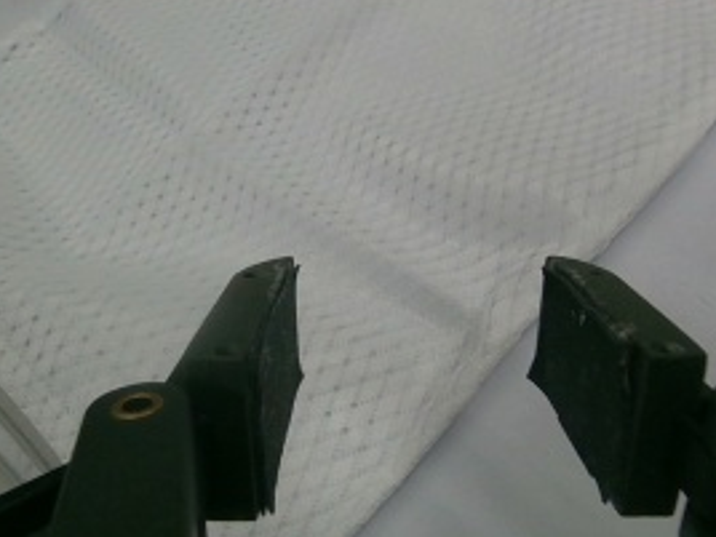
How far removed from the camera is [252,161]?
215 millimetres

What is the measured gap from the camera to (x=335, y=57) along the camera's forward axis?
0.240 m

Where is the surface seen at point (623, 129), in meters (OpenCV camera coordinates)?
(0.088, -0.046, 0.189)

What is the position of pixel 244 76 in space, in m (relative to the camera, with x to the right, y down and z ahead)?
(-0.046, -0.079, 0.244)

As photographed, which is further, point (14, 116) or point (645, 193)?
point (14, 116)

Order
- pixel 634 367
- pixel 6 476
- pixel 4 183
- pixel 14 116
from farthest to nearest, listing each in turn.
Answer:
1. pixel 14 116
2. pixel 4 183
3. pixel 6 476
4. pixel 634 367

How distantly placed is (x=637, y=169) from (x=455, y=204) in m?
0.058

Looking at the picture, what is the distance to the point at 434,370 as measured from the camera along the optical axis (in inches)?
6.27

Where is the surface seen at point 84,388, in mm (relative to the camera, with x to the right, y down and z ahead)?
(-80, 35, 172)

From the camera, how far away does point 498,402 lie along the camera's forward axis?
0.499 ft

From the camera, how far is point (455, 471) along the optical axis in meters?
0.144

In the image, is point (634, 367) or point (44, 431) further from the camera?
point (44, 431)

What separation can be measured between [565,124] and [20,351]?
19.0 centimetres

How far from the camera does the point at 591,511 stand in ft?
0.437

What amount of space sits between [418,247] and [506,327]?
38 mm

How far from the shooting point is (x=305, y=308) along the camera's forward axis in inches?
6.98

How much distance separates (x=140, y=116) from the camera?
24.2 cm

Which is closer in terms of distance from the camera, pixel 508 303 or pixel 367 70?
pixel 508 303

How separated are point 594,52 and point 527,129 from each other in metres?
0.046

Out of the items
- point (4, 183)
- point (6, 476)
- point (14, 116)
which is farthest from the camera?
point (14, 116)

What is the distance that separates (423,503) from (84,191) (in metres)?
0.170

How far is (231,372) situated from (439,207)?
0.128m

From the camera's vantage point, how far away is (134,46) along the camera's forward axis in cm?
26.8
